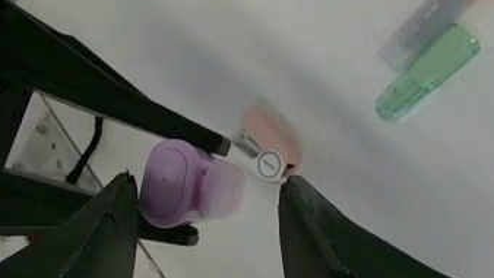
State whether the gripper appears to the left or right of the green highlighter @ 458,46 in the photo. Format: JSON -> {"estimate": "left"}
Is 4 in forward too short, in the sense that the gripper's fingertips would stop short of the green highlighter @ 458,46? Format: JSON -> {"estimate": true}
